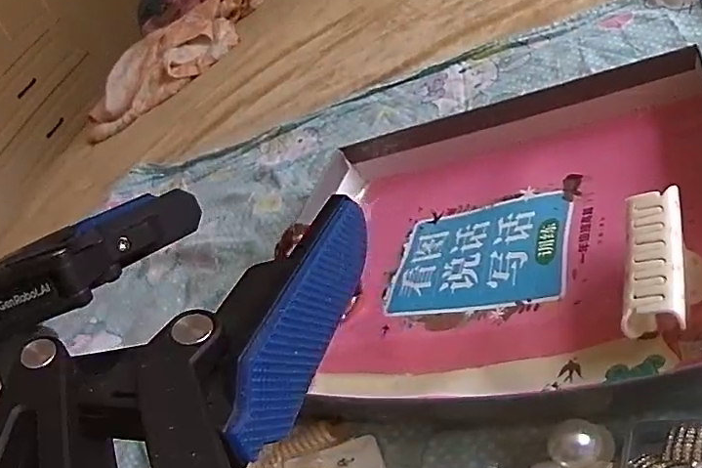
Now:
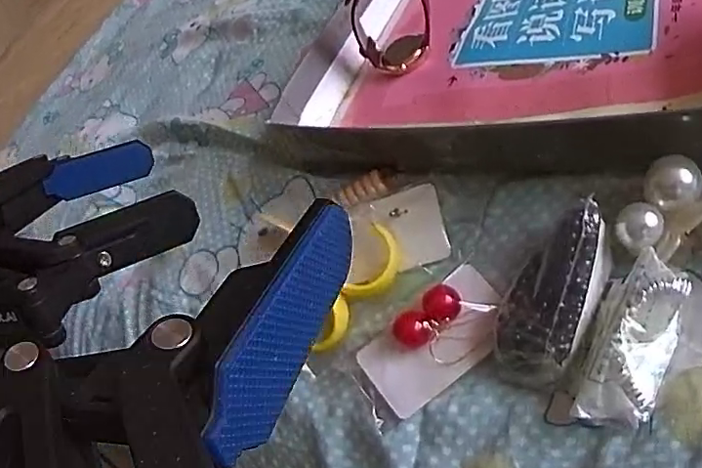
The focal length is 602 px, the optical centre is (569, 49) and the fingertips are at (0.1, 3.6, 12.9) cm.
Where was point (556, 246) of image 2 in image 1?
out of view
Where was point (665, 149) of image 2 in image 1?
[567, 410]
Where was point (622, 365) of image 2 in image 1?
out of view
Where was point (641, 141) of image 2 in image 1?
[548, 401]
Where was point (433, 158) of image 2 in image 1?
[372, 411]
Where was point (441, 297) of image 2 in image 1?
out of view
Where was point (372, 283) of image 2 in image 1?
out of view
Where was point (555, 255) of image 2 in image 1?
out of view
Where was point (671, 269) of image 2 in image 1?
out of view
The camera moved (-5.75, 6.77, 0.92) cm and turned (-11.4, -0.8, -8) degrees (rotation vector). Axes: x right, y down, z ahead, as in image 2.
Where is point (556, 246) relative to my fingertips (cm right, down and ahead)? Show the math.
Match in image 1: out of view, so can't triangulate
Estimated depth ≈ 22.9 cm
Right of the camera ≈ -0.5 cm
Down from the camera ≈ 7.8 cm
From the fingertips = (right, down, depth) - fingertips = (-0.5, 7.8, 22.9) - (0.1, 3.6, 12.9) = (-0.6, 4.2, 10.0) cm
Between the fingers? no
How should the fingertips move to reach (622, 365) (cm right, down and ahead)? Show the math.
Match in image 1: out of view, so can't triangulate
Estimated depth ≈ 19.4 cm
Right of the camera ≈ 1.9 cm
Down from the camera ≈ 11.3 cm
From the fingertips = (right, down, depth) - fingertips = (1.9, 11.3, 19.4) - (0.1, 3.6, 12.9) = (1.8, 7.7, 6.5) cm
Between the fingers? no
